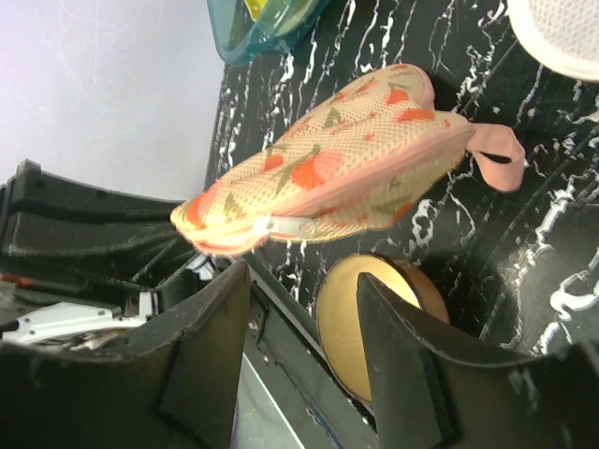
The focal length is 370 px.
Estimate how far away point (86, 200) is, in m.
0.215
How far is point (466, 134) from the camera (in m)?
0.187
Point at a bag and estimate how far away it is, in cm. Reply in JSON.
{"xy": [352, 166], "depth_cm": 17.1}
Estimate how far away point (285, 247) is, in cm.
52.4
